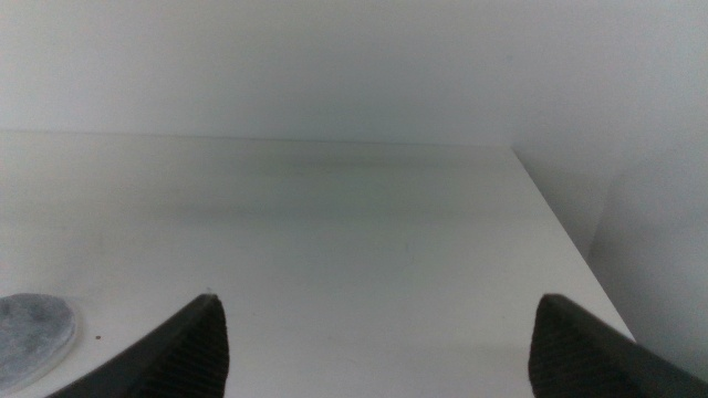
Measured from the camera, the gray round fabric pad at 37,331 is 13 in away.
